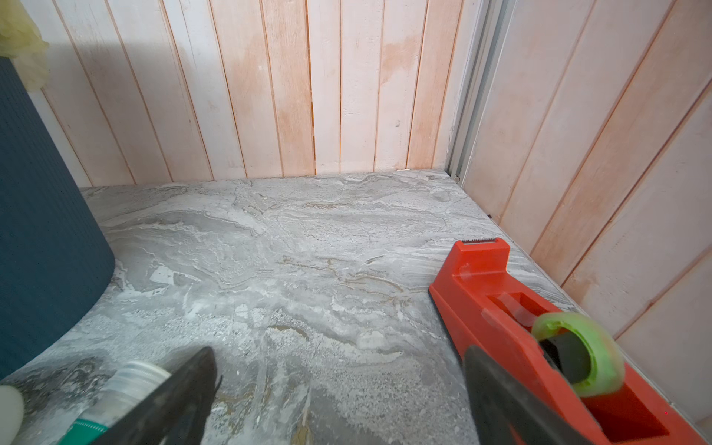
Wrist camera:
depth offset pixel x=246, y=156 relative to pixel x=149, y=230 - 5.4 inches.
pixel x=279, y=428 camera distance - 6.6 inches.
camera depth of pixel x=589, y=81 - 10.7 inches.
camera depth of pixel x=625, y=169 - 9.8 inches.
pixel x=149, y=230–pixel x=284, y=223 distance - 7.2 inches.
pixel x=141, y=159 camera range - 18.1 inches.
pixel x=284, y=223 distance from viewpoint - 13.6 inches.
